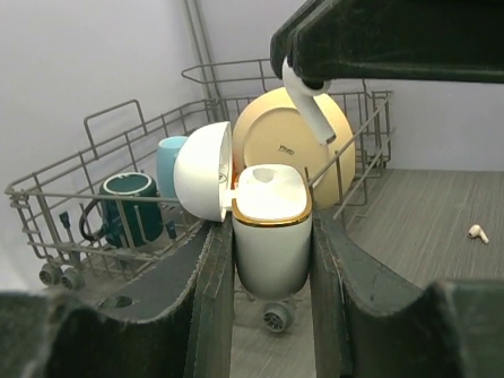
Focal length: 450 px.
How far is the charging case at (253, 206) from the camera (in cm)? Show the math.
Actual size ≈ 5.4 cm
Opposite edges: (196, 131), (307, 276)
Size in the image = sqrt((307 - 196)^2 + (276 - 131)^2) = 183 px
Depth = focal length * actual size / size in the image = 450 * 5.4 / 183 = 13.3 cm
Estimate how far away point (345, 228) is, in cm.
66.7
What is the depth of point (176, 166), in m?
0.129
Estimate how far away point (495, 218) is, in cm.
61.0
